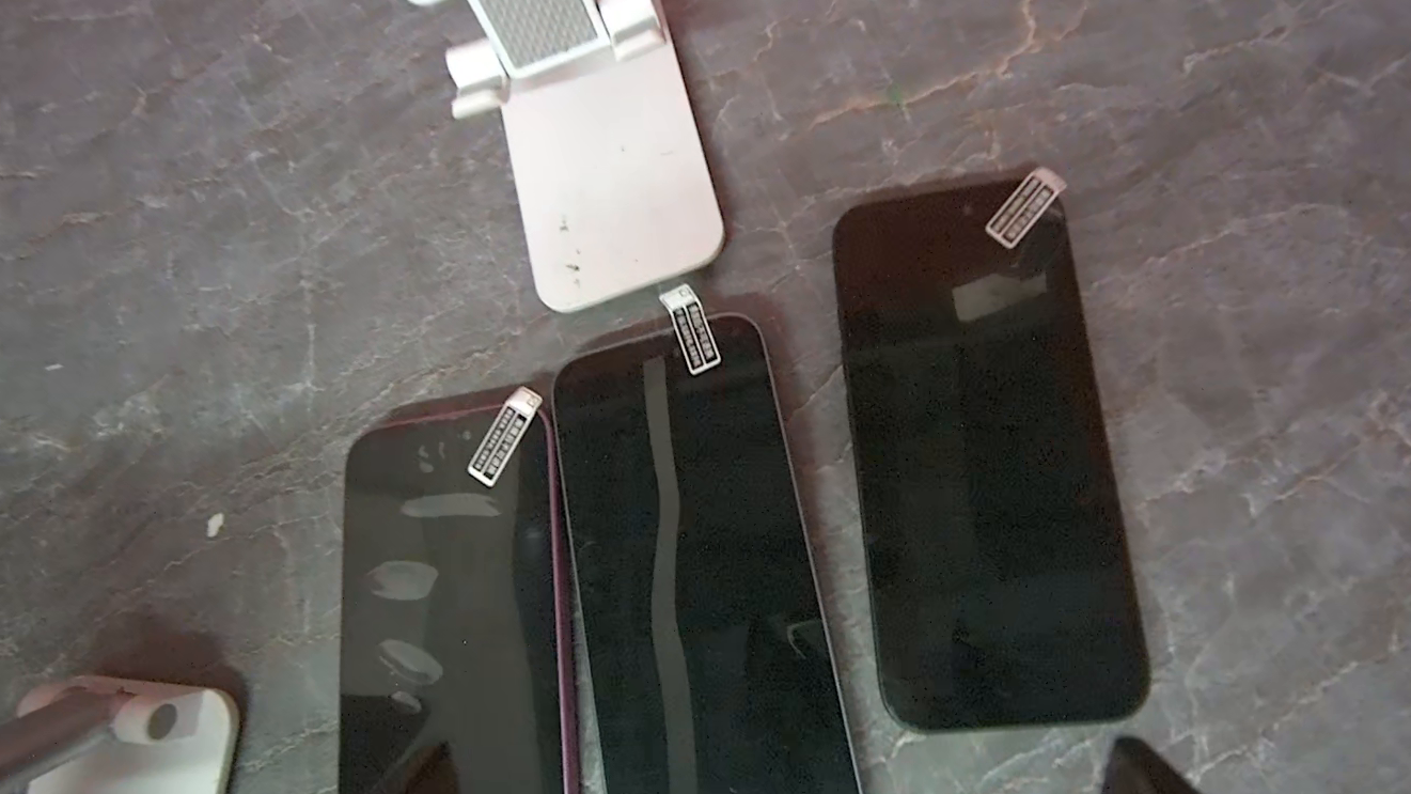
Straight-line distance, the black phone at (987, 466) to the pale-edged phone at (709, 608): 8.9 cm.
The width across the black phone at (987, 466) works out to 7.2 cm.
From where the picture was taken, the black phone at (987, 466) is about 21.0 cm away.
